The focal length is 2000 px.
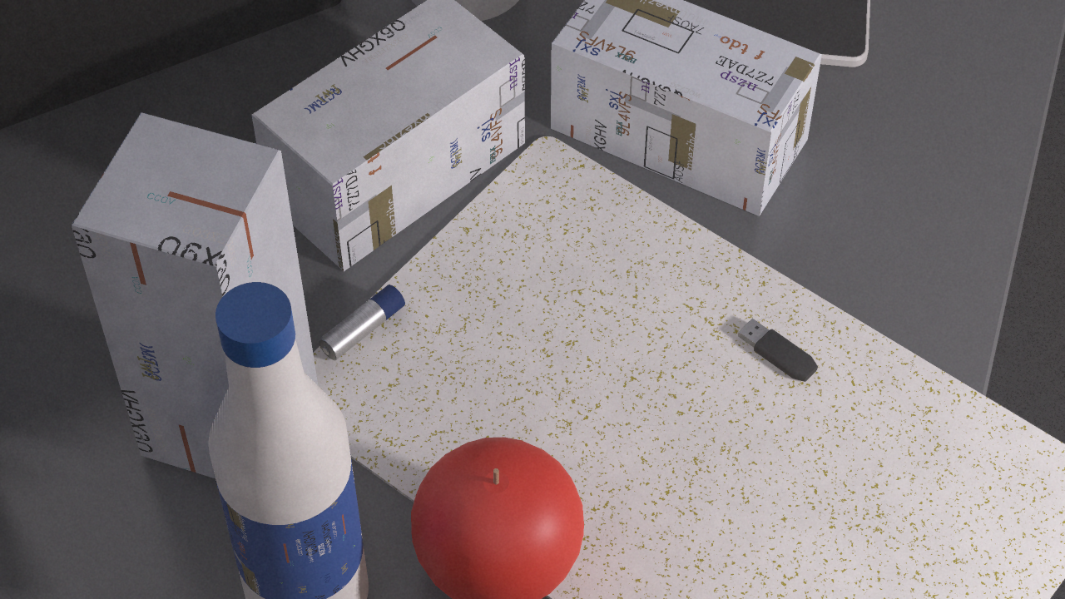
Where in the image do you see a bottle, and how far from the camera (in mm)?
[282,460], 837 mm

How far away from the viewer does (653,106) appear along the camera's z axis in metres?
1.089

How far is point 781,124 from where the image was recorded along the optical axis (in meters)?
1.070

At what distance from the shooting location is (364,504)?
1.005 metres

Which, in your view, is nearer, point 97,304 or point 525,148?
point 97,304

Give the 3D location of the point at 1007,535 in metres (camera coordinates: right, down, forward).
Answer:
(0.235, 0.117, 0.991)

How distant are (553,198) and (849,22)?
8.64 inches

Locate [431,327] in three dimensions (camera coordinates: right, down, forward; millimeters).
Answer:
(-54, 15, 1067)

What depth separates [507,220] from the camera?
1.110 meters

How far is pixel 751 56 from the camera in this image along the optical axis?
108.7 cm

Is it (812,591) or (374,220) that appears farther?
(374,220)

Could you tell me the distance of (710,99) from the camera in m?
1.068

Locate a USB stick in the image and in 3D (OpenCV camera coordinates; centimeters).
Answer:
(779,350), at (12.9, 2.7, 104.9)

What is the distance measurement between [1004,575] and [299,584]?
0.344 meters

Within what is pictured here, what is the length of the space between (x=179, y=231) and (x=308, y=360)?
168 mm

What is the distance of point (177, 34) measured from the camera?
3.754 ft

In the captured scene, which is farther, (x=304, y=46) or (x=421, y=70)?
(x=304, y=46)

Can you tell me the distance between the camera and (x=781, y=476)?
3.319 ft

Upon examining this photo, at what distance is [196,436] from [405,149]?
0.193 meters
